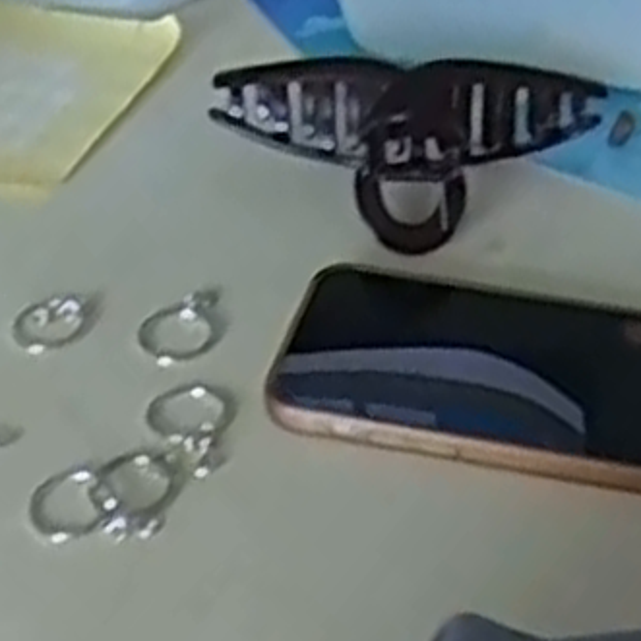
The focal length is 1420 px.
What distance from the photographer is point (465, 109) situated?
0.539 m

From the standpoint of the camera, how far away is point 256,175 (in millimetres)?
533

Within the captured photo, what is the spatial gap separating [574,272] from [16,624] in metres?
0.226

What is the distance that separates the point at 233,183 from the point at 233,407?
0.129 meters

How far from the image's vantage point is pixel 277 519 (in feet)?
1.312

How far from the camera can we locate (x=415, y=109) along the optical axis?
53.6cm

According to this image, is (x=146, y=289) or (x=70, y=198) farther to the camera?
(x=70, y=198)

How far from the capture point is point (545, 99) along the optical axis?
1.766 ft

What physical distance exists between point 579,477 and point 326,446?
0.242ft

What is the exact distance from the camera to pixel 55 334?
0.467 metres

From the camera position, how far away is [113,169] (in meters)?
0.545

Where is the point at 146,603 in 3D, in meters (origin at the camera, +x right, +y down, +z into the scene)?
(-0.046, 0.075, 0.379)

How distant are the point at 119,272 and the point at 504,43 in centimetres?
19.8

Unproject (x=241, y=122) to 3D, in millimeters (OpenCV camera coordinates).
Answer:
(-30, -75, 547)

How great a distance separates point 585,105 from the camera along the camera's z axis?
0.544m

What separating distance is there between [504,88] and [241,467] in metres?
0.201

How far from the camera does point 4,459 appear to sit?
16.54 inches

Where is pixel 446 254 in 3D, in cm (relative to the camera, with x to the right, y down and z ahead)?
(4.4, -2.3, 49.9)

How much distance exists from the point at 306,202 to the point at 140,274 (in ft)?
0.227
